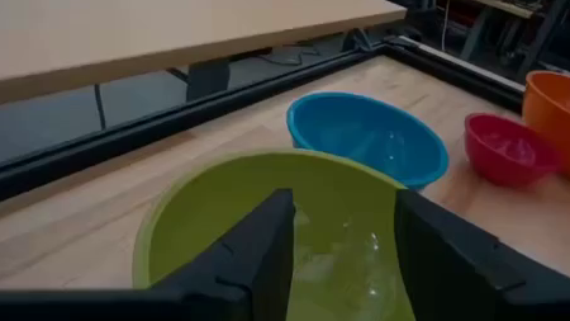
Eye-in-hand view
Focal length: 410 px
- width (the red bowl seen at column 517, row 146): 10.2 cm.
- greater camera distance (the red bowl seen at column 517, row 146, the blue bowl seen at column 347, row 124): The red bowl.
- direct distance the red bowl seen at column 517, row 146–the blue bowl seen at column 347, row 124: 23.3 cm.
